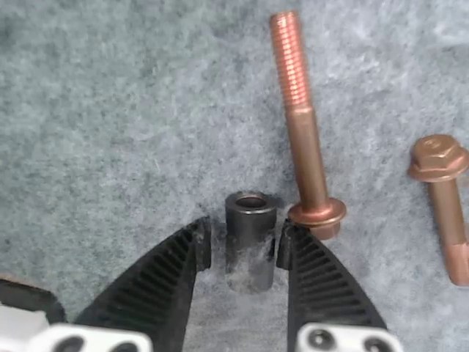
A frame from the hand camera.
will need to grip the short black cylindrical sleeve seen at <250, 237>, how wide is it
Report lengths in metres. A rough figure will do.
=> 0.02 m.
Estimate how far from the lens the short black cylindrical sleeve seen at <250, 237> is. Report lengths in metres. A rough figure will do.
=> 0.11 m.
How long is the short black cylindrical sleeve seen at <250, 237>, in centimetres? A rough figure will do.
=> 4 cm.
